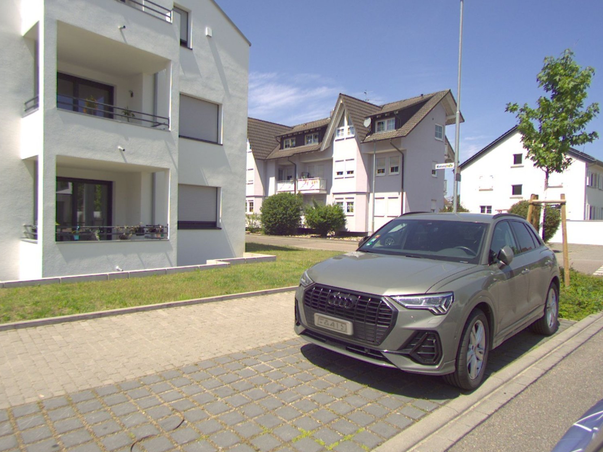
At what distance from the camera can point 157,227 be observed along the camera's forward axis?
10.7m

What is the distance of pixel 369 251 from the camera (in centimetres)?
471

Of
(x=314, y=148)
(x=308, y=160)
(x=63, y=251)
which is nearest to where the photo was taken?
(x=63, y=251)

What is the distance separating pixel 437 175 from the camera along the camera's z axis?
31733 mm

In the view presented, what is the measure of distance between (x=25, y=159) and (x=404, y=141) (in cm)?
2397

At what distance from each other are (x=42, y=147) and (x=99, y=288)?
3.39 m

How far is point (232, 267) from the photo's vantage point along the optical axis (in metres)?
11.0

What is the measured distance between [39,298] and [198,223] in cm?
753

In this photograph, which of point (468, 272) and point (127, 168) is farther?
point (127, 168)

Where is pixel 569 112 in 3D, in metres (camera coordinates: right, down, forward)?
(5.00, -2.05, 8.07)

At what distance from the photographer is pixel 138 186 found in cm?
1177

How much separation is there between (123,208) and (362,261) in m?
10.2

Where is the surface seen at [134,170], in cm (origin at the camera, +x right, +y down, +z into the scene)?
(-490, -158, 1140)

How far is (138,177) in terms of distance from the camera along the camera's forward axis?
11755mm

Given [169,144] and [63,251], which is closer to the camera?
[63,251]

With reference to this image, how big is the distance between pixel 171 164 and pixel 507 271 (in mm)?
8754

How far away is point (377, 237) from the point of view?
534 cm

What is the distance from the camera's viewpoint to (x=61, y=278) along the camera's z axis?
307 inches

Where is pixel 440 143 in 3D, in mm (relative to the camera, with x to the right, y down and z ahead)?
(10500, -6079, 31926)

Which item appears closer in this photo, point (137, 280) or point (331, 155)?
point (137, 280)

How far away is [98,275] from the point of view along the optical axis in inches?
329

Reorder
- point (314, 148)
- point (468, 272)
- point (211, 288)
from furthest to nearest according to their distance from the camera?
point (314, 148)
point (211, 288)
point (468, 272)

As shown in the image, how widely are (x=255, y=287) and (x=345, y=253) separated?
3393mm
